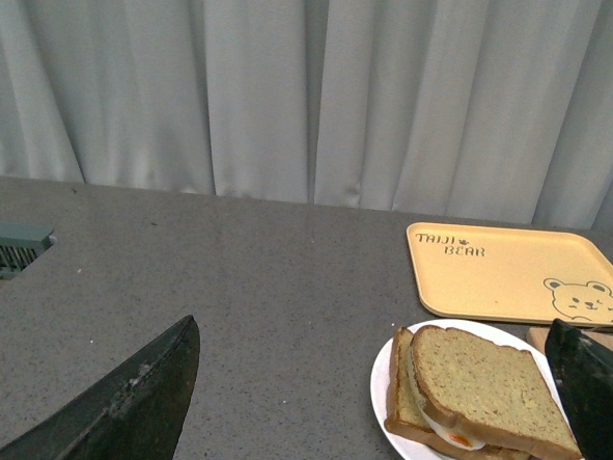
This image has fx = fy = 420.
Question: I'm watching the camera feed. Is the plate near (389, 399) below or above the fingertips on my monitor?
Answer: below

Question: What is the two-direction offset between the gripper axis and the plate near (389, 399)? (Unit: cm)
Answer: right: 4.2 cm and down: 22.8 cm

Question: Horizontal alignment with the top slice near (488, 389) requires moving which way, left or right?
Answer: right

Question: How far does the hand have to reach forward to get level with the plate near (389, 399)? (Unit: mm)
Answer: 175 mm

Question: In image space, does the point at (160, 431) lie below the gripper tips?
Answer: yes

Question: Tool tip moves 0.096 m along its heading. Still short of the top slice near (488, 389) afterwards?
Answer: yes

